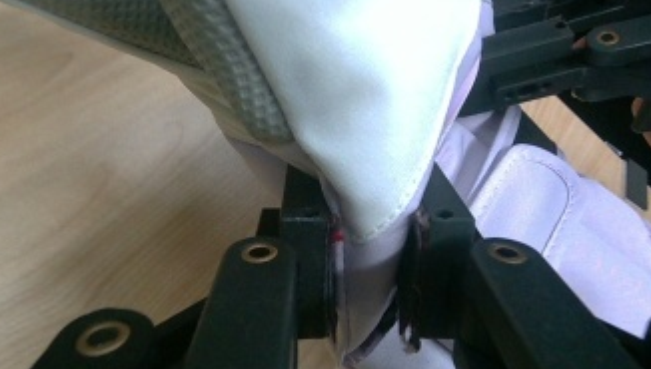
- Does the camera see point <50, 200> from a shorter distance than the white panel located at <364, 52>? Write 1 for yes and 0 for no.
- 0
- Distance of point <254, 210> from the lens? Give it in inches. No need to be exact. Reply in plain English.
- The range from the camera to point <254, 210> is 9in.
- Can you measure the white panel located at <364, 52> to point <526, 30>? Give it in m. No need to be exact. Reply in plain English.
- The straight-line distance between the white panel located at <364, 52> and point <526, 30> is 0.08m.
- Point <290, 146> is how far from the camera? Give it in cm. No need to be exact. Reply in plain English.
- From where the picture was taken, point <290, 146> is about 8cm away.
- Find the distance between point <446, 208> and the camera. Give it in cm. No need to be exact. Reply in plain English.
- From the viewpoint of this photo, point <446, 208> is 8cm away.
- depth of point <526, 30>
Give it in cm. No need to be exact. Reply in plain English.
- Relative to the camera, point <526, 30> sits at a depth of 13cm.
